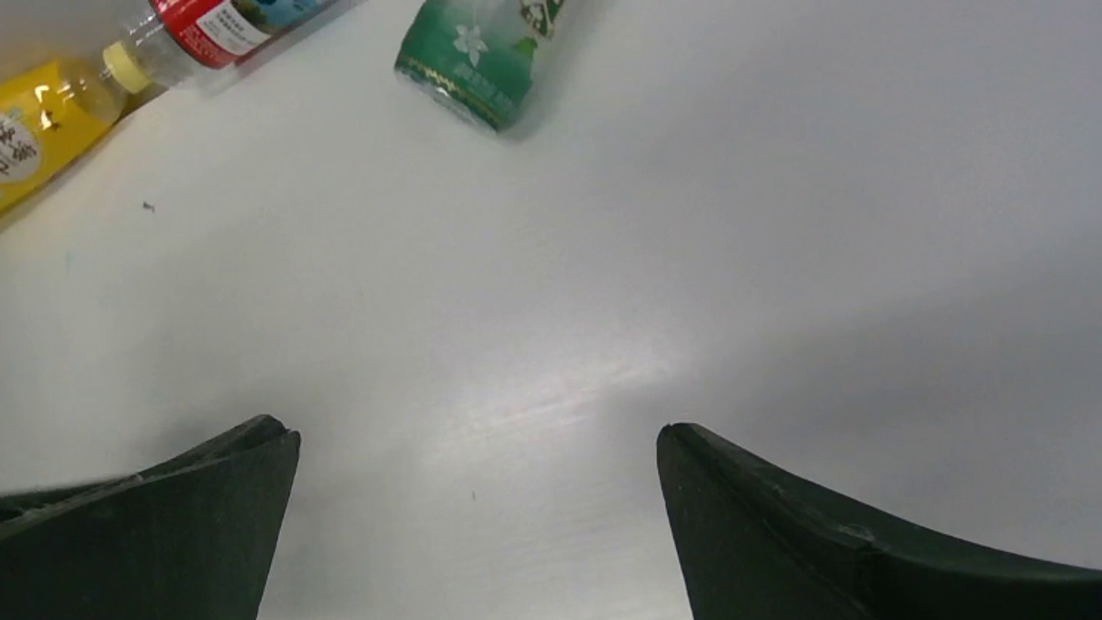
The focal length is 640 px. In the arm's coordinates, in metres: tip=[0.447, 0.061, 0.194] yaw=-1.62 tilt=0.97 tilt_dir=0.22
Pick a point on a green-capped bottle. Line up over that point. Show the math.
Green-capped bottle: pixel (474, 45)
Spot straight below the gripper: (611, 405)
Gap right in the picture ≈ -0.050 m
Gap up in the picture ≈ 0.163 m
Picture right, in the arm's axes = (cos(yaw), sin(yaw)) = (cos(-1.62), sin(-1.62)) = (-0.049, -0.999)
Picture up, in the arm's axes = (-sin(yaw), cos(yaw)) = (0.999, -0.049)
Move = gap right × picture right + gap up × picture up = -0.050 × (-0.049, -0.999) + 0.163 × (0.999, -0.049) = (0.165, 0.042) m
Target = tip + move = (0.447, 0.061) + (0.165, 0.042) = (0.612, 0.103) m
Distance to move = √(0.165² + 0.042²) = 0.170 m
Lined up before the move (within 0.02 m)? 0.170 ≥ 0.02, so no
